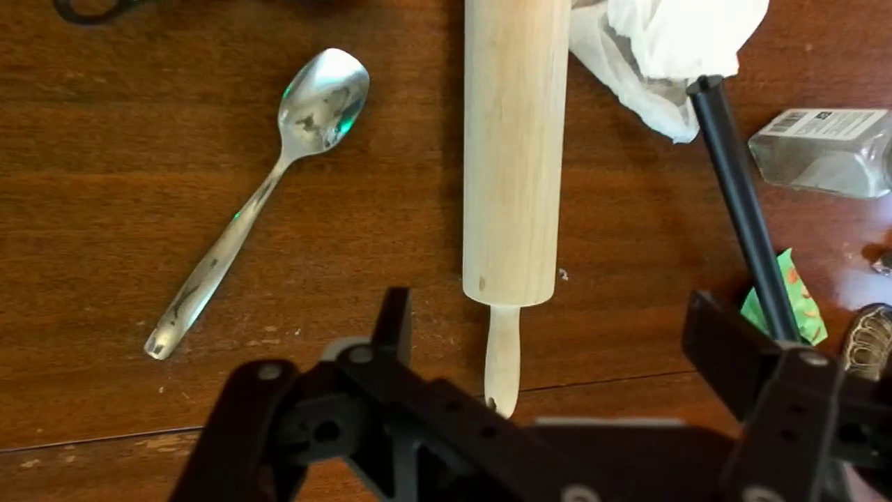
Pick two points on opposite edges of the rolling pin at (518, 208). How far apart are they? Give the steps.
True span ≈ 5.5 cm
Endpoints: (462, 208), (558, 208)
Span in pixels = 558 - 462 = 96 px
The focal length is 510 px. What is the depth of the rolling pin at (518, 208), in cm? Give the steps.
Depth = focal length * true span / span in pixels = 510 * 5.5 / 96 = 29.2 cm
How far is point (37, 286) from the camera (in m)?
0.281
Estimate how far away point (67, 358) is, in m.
0.294
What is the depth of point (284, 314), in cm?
32.0
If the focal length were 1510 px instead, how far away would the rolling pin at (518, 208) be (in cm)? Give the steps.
Depth = focal length * true span / span in pixels = 1510 * 5.5 / 96 = 86.5 cm
